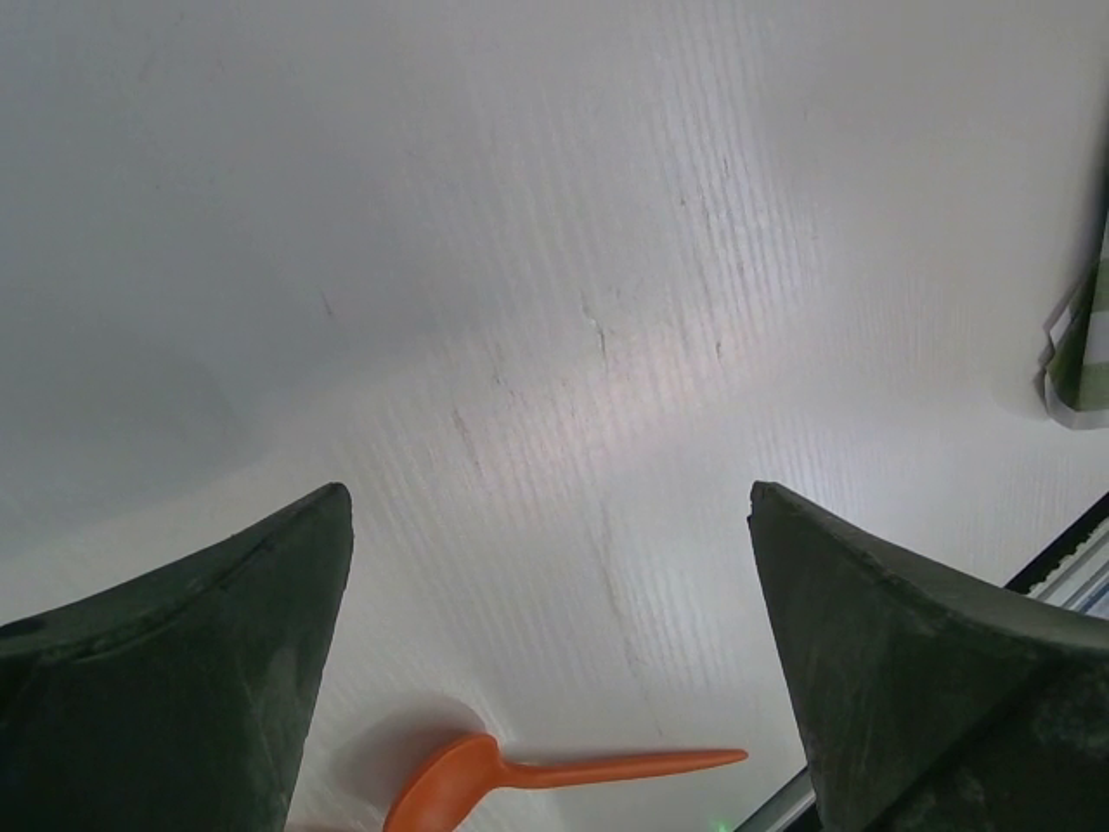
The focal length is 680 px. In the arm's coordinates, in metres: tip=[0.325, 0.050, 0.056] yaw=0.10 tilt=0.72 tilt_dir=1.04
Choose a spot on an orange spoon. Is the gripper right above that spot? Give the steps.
Orange spoon: at (437, 798)
Spot straight below the gripper: (475, 438)
Error right in the image ≈ -0.023 m
Error up in the image ≈ -0.109 m
Image right, in the arm's axes = (cos(yaw), sin(yaw)) = (cos(0.10), sin(0.10)) = (0.995, 0.100)
Image up, in the arm's axes = (-sin(yaw), cos(yaw)) = (-0.100, 0.995)
Move = error right × image right + error up × image up = -0.023 × (0.995, 0.100) + (-0.109) × (-0.100, 0.995) = (-0.012, -0.111) m
New position = tip + move = (0.325, 0.050) + (-0.012, -0.111) = (0.313, -0.061) m
Distance to move = √((-0.012)² + (-0.111)²) = 0.112 m
Lined up (within 0.02 m)? 0.112 ≥ 0.02, so no
